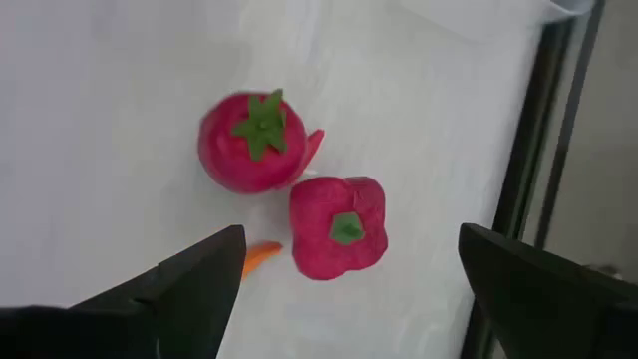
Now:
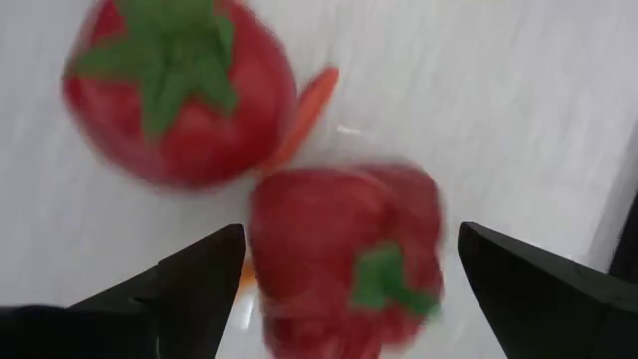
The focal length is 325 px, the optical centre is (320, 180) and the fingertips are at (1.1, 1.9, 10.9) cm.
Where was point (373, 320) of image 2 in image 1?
[341, 249]
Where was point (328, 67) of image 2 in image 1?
[318, 129]
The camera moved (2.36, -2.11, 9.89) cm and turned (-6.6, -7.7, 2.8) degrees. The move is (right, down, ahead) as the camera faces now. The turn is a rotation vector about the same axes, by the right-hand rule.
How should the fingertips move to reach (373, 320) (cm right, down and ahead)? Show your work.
In image 1: (341, 249)
Lens distortion: small
With the camera's turn undone = (341, 249) rotated by (6.6, 7.7, -2.8) degrees = (387, 209)
Parallax in y = 209 - 320 = -111 px
Pixels from centre = 209 - 180 = 29 px
Depth = (focal length * move down - pixels from centre * move ahead) / parallax = (325 * (-2.11) - 29 * 9.89) / (-111) = (-685.75 - 286.81) / (-111) = -972.56 / (-111) = 8.8 cm
Right of the camera = (x - centre x) * depth / focal length = (373 - 320) * 8.8 / 325 = 1.4 cm
Down from the camera = (y - centre y) * depth / focal length = (320 - 180) * 8.8 / 325 = 3.8 cm
Offset = (right, down, depth) - fingertips = (1.4, 3.8, 8.8) - (1.1, 1.9, 10.9) = (0.3, 1.9, -2.1) cm
Between the fingers? maybe
